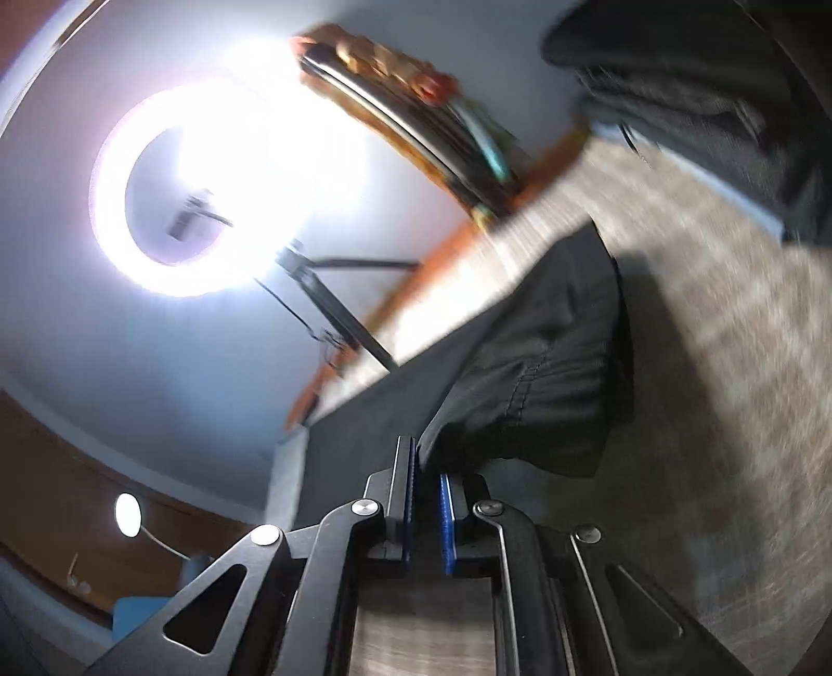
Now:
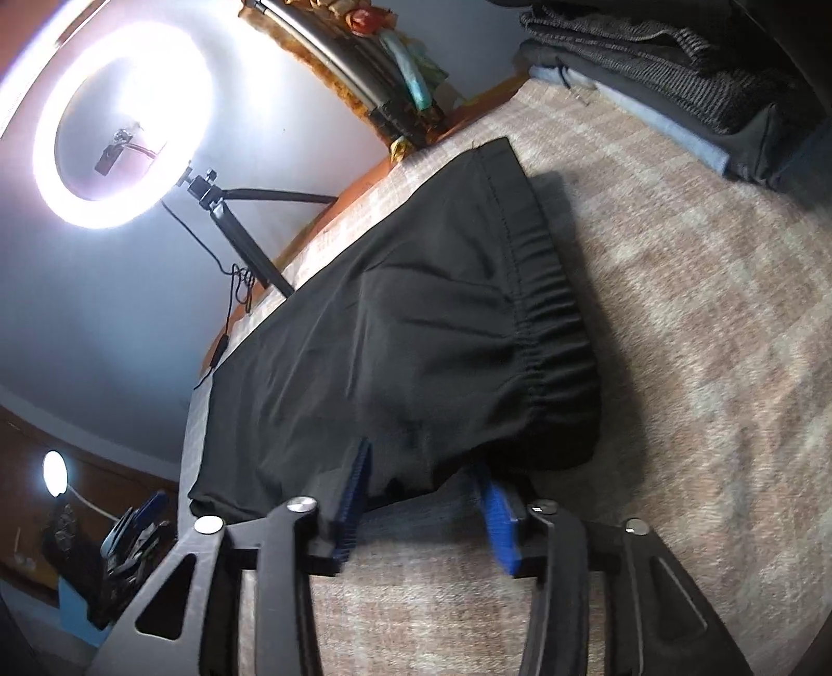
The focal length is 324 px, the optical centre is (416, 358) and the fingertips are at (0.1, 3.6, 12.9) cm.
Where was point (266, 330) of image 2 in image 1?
[369, 398]
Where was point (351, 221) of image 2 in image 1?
[442, 290]
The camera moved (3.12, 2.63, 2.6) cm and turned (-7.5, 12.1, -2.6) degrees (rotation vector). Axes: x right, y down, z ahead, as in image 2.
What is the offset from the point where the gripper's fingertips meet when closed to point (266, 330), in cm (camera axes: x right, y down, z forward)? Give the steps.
Match in image 1: (369, 398)
Lens distortion: too large to triangulate
Depth by eye ≈ 32.4 cm
Right of the camera ≈ -16.3 cm
Down from the camera ≈ -3.1 cm
Offset = (right, down, depth) − fingertips = (-16.3, -3.1, 32.4) − (0.1, 3.6, 12.9) = (-16.4, -6.7, 19.5) cm
Would closing now pinch that exact spot? no
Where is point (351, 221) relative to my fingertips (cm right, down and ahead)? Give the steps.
Match in image 1: (442, 290)
Lens distortion: too large to triangulate
Depth by eye ≈ 31.5 cm
Right of the camera ≈ -6.9 cm
Down from the camera ≈ -14.5 cm
Offset = (right, down, depth) − fingertips = (-6.9, -14.5, 31.5) − (0.1, 3.6, 12.9) = (-7.0, -18.1, 18.6) cm
Would closing now pinch that exact spot? no
